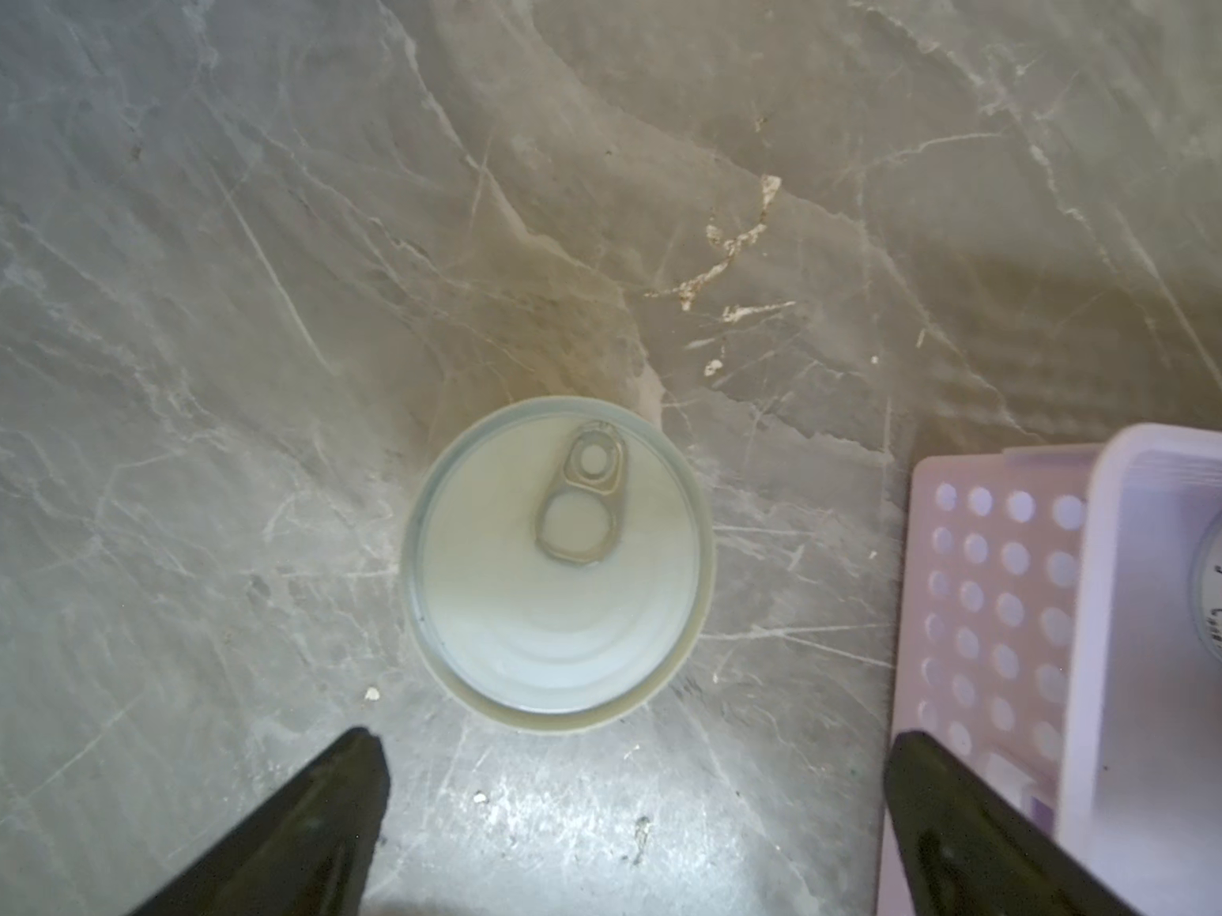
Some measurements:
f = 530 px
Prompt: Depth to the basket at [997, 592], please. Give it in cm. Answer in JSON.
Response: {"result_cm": 16.3}

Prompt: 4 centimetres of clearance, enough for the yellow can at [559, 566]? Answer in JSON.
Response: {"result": false}

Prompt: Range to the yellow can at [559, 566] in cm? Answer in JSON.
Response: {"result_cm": 12.8}

